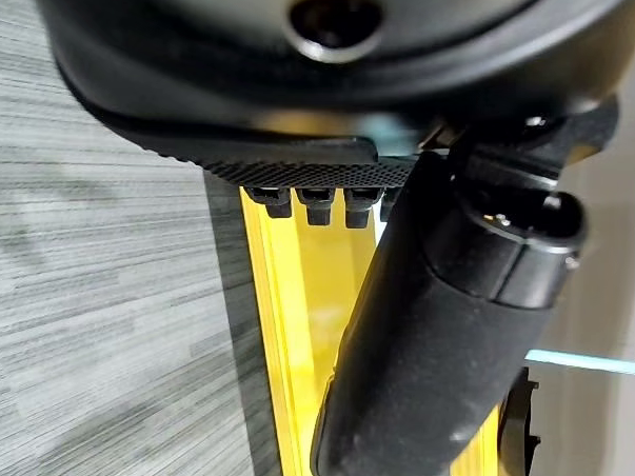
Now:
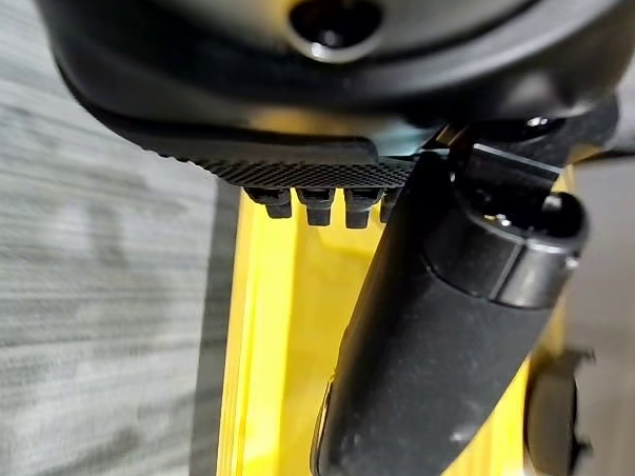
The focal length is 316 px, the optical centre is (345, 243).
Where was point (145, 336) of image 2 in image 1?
[179, 289]
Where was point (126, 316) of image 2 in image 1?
[157, 276]
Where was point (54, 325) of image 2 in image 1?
[101, 295]
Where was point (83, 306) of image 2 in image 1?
[119, 275]
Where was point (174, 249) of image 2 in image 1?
[178, 210]
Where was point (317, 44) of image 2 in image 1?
on the gripper
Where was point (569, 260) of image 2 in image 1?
on the gripper
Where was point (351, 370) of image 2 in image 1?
on the gripper
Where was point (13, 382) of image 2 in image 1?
[83, 348]
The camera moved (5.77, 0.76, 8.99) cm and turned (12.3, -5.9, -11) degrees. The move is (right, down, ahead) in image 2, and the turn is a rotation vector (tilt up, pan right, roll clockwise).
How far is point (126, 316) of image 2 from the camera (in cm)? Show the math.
Match in image 1: (157, 276)
Lens distortion: small
With the camera's turn undone = (157, 276) rotated by (-12.3, 5.9, 11) degrees = (184, 310)
Parallax in x = 184 − 126 = 58 px
Pixels from centre = 184 − 345 = -161 px
Depth = (focal length × move right − pixels from centre × move ahead) ÷ parallax = (316 × 5.77 − (-161) × 8.99) ÷ 58 = (1823.32 − (-1447.39)) ÷ 58 = 3270.71 ÷ 58 = 56.4 cm
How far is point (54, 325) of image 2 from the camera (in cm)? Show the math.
Match in image 1: (101, 295)
Lens distortion: small
With the camera's turn undone = (101, 295) rotated by (-12.3, 5.9, 11) degrees = (129, 317)
Parallax in x = 129 − 54 = 75 px
Pixels from centre = 129 − 345 = -216 px
Depth = (focal length × move right − pixels from centre × move ahead) ÷ parallax = (316 × 5.77 − (-216) × 8.99) ÷ 75 = (1823.32 − (-1941.84)) ÷ 75 = 3765.16 ÷ 75 = 50.2 cm
